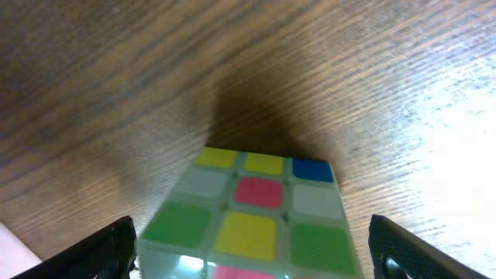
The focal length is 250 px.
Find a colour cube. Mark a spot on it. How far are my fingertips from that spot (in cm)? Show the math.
Where the fingertips would meet: pixel (245, 230), depth ≈ 9.5 cm
Colour cube: pixel (249, 223), depth ≈ 7.1 cm
Forward = object depth - fingertip depth = 7.1 - 9.5 = -2.4 cm
Right of the fingertips ≈ 0.1 cm
Down from the fingertips ≈ -1.1 cm
Distance = √(forward² + right² + down²) = √((-2.4)² + 0.1² + (-1.1)²) = 2.6 cm
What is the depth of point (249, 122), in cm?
10.5
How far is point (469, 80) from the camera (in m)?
0.086
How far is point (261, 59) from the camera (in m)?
0.094
